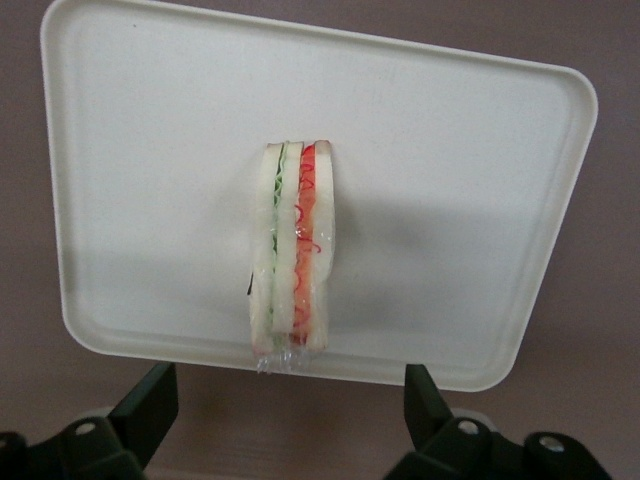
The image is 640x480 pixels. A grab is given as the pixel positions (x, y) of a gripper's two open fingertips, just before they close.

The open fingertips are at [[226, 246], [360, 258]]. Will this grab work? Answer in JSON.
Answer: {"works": true}

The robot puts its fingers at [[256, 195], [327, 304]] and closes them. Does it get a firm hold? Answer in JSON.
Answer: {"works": false, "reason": "finger_hits_object"}

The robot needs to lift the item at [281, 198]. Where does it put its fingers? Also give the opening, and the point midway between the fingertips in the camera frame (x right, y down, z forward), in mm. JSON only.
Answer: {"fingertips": [[236, 256], [349, 261]], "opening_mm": 70, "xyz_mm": [-18, 8, 241]}

